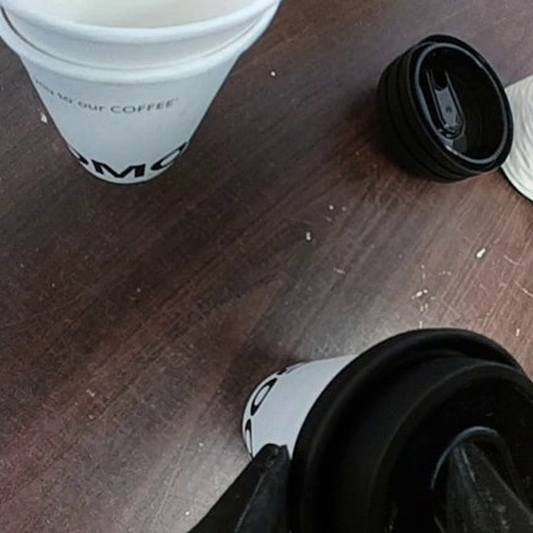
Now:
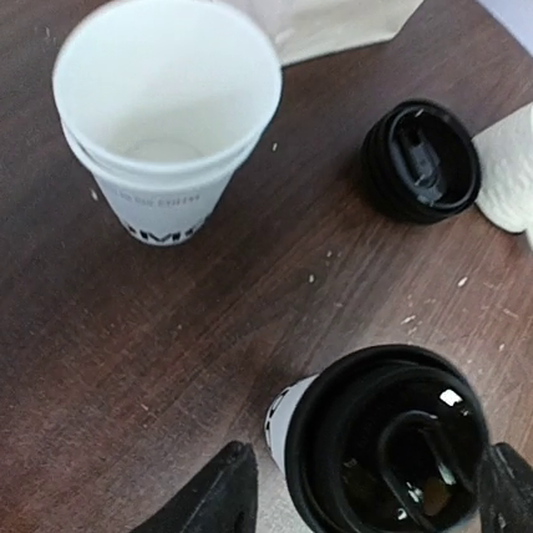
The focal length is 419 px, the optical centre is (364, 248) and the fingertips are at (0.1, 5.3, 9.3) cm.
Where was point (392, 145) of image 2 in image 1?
[418, 82]
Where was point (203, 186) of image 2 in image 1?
[183, 80]
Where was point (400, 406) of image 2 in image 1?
[465, 420]
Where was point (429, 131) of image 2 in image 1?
[454, 75]
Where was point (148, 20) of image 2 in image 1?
out of view
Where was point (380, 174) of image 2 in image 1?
[401, 115]
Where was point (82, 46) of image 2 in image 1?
out of view
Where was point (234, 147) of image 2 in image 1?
[240, 14]
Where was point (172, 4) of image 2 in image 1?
out of view
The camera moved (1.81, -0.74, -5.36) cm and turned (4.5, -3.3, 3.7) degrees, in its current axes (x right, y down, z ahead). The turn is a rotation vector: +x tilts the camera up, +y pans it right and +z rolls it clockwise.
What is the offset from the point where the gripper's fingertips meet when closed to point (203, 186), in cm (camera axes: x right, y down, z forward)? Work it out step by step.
Match in image 1: (183, 80)
Lens distortion: too large to triangulate
Depth: about 15.0 cm
Right of the camera: about -6.1 cm
Down from the camera: about -2.4 cm
From the fingertips = (right, down, depth) - fingertips = (-6.1, -2.4, 15.0) - (0.1, 5.3, 9.3) = (-6.2, -7.7, 5.7) cm
Between the fingers? no
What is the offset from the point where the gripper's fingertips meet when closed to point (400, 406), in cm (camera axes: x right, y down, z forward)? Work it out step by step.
Match in image 1: (465, 420)
Lens distortion: large, but it mostly cancels out here
With the camera's turn undone = (465, 420) rotated by (-4.5, 3.3, -3.7) degrees = (508, 455)
Shift in x = 508 - 400 = 108 px
Pixels from centre = 508 - 364 = 144 px
Depth = (focal length * move right - pixels from centre * move ahead) / shift = (419 * 1.81 - 144 * (-5.36)) / 108 = (758.39 - (-771.84)) / 108 = 1530.23 / 108 = 14.2 cm
Right of the camera: about 1.3 cm
Down from the camera: about 5.6 cm
From the fingertips = (right, down, depth) - fingertips = (1.3, 5.6, 14.2) - (0.1, 5.3, 9.3) = (1.2, 0.3, 4.9) cm
Between the fingers? no
